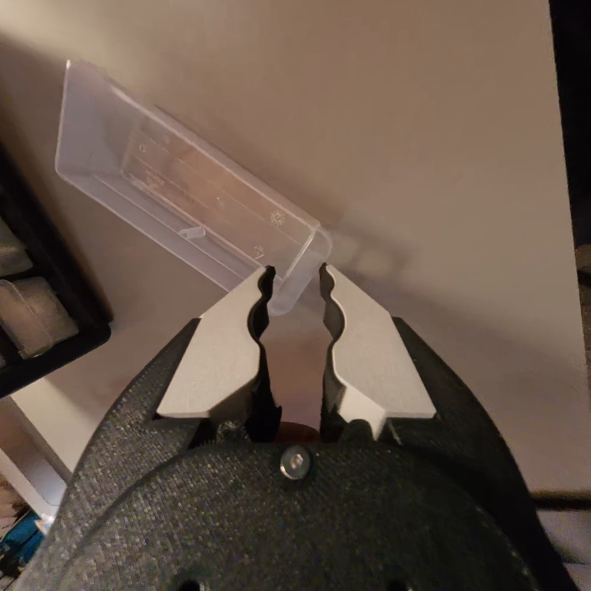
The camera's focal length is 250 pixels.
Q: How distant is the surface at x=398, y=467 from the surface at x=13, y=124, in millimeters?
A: ~305 millimeters
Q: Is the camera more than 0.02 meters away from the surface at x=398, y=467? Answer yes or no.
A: yes
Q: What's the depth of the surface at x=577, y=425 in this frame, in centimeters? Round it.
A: ~16 centimeters
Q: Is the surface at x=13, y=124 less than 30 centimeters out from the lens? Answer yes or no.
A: yes
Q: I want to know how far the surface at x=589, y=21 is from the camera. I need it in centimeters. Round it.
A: ~11 centimeters
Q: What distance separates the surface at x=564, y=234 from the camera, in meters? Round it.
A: ~0.12 meters
